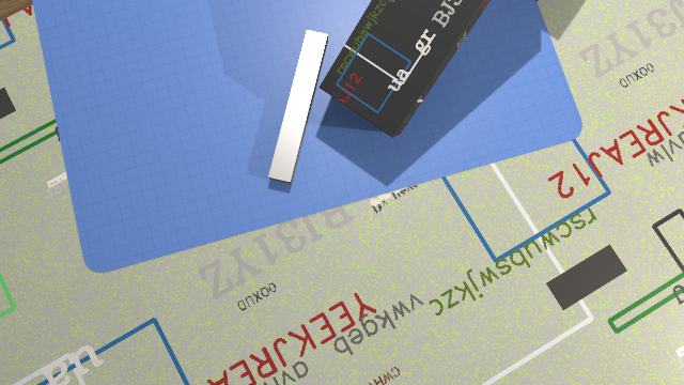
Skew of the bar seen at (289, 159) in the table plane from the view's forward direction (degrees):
14
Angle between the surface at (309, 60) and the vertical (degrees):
90
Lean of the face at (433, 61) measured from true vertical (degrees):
66
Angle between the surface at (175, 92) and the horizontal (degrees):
0
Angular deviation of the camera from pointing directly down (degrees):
10
